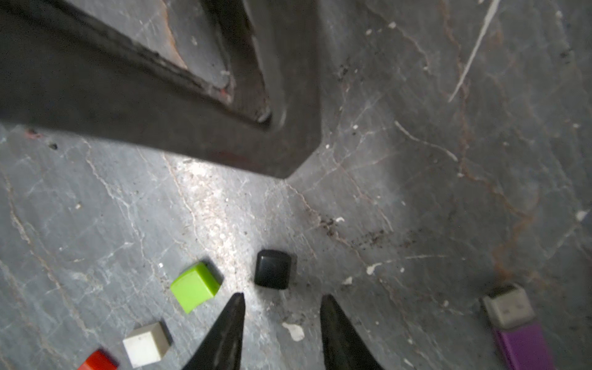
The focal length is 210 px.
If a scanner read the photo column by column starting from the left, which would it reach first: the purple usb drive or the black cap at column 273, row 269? The black cap
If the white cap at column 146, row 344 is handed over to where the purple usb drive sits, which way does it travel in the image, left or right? Right
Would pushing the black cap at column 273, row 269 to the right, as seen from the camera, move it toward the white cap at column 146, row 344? No
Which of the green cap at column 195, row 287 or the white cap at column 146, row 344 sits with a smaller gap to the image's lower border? The white cap
